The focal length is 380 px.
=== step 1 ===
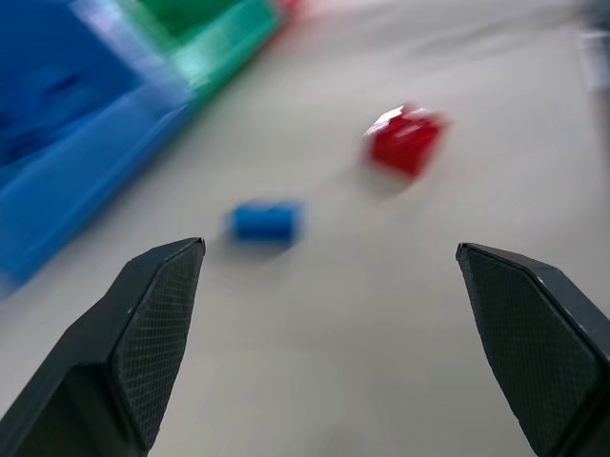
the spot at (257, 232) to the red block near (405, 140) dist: 9 cm
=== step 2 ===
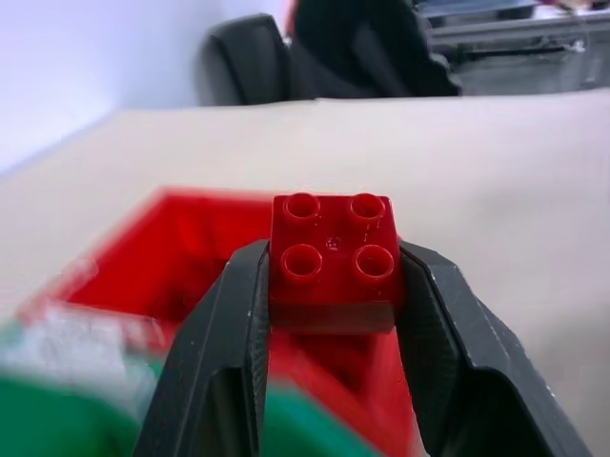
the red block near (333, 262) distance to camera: 9 cm
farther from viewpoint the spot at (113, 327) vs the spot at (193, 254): the spot at (193, 254)
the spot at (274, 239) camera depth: 10 cm
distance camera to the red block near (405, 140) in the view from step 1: 20 cm
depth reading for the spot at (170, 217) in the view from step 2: 27 cm
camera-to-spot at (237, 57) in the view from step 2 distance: 95 cm
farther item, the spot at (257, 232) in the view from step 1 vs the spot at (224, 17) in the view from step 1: the spot at (224, 17) in the view from step 1
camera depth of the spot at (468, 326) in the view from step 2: 6 cm
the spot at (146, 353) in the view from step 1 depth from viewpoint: 7 cm
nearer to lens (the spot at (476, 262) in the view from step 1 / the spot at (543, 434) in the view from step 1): the spot at (543, 434) in the view from step 1
